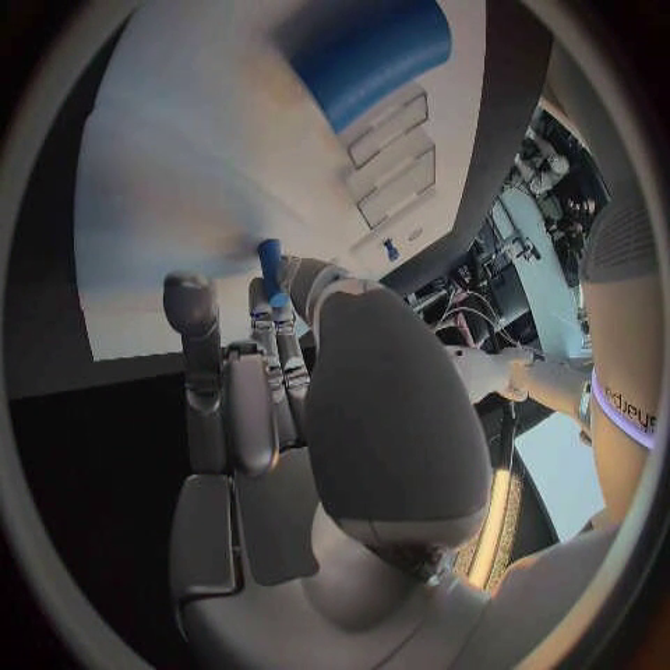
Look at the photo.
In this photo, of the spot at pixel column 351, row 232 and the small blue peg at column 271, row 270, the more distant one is the spot at pixel column 351, row 232.
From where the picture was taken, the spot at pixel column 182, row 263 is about 10.3 centimeters away.
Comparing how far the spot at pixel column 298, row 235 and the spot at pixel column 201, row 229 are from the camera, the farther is the spot at pixel column 298, row 235.
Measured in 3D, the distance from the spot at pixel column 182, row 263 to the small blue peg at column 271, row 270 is 6.6 centimeters.
